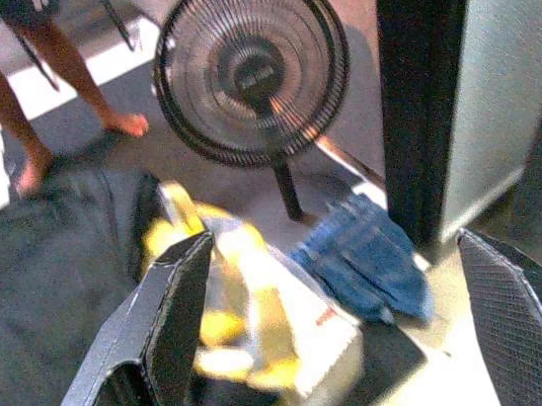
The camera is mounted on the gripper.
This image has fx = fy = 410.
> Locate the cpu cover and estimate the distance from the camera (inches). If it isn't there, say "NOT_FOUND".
NOT_FOUND
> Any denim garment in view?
yes
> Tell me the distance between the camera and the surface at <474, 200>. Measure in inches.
around 33.7 in
